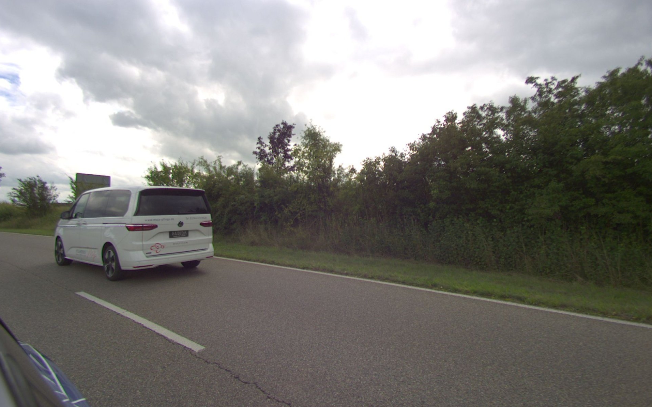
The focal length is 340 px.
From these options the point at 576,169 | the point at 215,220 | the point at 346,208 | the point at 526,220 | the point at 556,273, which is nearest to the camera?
the point at 215,220

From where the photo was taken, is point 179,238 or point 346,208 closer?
point 179,238

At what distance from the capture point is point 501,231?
896 centimetres

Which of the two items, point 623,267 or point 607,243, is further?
point 607,243

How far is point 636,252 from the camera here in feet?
22.1

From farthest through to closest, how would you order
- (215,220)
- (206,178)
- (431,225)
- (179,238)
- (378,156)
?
(206,178) → (378,156) → (431,225) → (215,220) → (179,238)

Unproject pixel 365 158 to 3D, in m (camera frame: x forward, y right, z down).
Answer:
(11.90, 1.37, -1.53)

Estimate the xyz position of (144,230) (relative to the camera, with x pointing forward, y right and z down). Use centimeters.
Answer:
(579, -311, 45)

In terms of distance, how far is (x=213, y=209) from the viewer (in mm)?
6297

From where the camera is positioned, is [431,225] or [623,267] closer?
[623,267]

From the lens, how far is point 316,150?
1245 centimetres

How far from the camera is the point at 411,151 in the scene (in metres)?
11.1

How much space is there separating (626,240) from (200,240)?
8891 mm

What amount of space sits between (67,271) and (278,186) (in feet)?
25.9

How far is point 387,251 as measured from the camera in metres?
9.47

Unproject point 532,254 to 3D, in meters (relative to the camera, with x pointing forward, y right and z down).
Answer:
(7.75, 4.65, 1.12)

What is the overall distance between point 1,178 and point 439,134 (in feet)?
171

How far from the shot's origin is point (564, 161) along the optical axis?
8.25m

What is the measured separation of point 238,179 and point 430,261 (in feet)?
29.5

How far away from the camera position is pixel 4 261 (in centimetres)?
951

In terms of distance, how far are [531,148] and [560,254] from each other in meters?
2.65

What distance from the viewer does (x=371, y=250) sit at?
994 cm

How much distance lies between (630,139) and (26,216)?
35312mm
